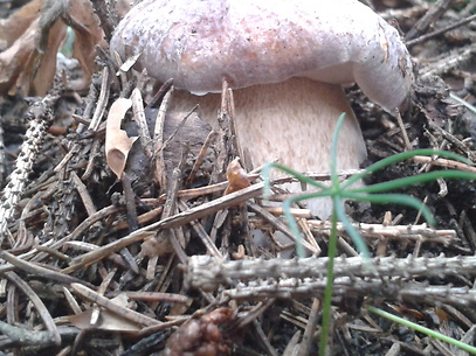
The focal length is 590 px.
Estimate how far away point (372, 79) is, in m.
0.167
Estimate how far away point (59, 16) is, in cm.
19.6
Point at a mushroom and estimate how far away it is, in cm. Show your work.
Position in the image: (271, 67)
Opposite edges: (119, 25), (405, 102)
Apparent size = √((405 - 119)² + (102 - 25)²) = 296 px
Real size ≈ 7.9 cm
Depth = focal length · real size / apparent size = 590 · 7.9 / 296 = 15.7 cm
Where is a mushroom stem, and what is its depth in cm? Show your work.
Position in the image: (289, 127)
Opposite edges: (177, 90), (364, 153)
Apparent size = √((364 - 177)² + (153 - 90)²) = 197 px
Real size ≈ 5.7 cm
Depth = focal length · real size / apparent size = 590 · 5.7 / 197 = 17.1 cm
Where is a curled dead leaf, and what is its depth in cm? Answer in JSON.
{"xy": [48, 39], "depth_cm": 20.3}
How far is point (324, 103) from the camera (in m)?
0.180
